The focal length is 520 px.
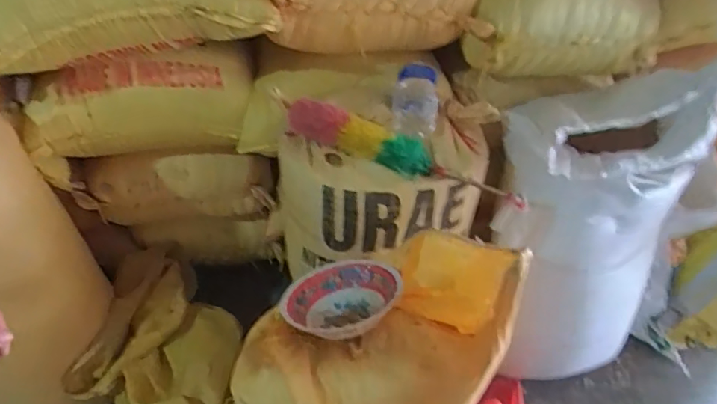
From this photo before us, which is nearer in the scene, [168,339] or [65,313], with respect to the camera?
[65,313]

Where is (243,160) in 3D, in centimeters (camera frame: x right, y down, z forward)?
(-28.3, -10.2, 126.7)

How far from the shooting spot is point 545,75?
1111mm

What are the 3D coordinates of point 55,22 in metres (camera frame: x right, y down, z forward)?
(-0.492, -0.291, 0.841)

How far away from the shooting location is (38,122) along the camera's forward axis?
1042 mm

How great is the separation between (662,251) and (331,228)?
3.056 ft

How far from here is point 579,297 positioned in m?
1.09

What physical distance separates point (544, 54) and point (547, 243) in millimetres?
389

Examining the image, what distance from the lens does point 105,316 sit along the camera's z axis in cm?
120.1

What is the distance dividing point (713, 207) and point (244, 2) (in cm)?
112.0

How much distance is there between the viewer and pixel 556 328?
1167 mm

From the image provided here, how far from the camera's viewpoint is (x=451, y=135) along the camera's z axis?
1032 millimetres

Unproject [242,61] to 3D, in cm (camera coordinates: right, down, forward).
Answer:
(-24.3, -29.4, 108.4)

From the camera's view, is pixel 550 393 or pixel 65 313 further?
pixel 550 393

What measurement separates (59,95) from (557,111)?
3.251 feet

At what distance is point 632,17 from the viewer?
3.284ft

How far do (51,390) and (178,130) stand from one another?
2.171 ft

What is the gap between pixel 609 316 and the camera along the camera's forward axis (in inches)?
46.56

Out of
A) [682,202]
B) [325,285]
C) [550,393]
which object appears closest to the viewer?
[325,285]

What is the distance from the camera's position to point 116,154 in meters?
1.16

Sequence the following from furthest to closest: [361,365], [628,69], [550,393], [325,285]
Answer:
[550,393] > [628,69] > [325,285] > [361,365]

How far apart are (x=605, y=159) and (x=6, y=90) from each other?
115.2cm

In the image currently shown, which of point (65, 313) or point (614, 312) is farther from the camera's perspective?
point (614, 312)
